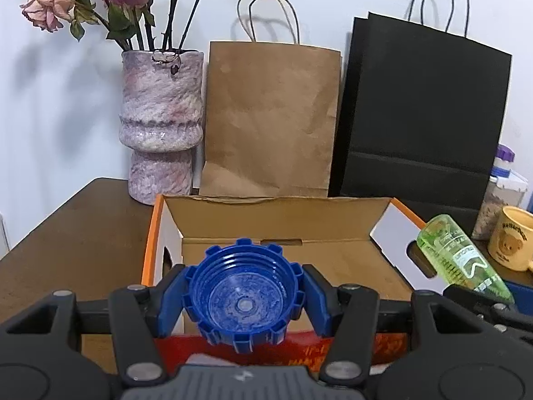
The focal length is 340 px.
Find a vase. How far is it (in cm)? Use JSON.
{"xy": [162, 109], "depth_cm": 45.8}
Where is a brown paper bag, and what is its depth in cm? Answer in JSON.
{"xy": [270, 95], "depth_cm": 49.9}
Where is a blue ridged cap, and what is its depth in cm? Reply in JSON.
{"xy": [243, 296], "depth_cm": 14.4}
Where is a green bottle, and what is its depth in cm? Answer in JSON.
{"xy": [455, 257], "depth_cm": 18.3}
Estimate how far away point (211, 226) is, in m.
0.441
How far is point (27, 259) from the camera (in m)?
0.360
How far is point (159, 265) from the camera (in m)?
0.302
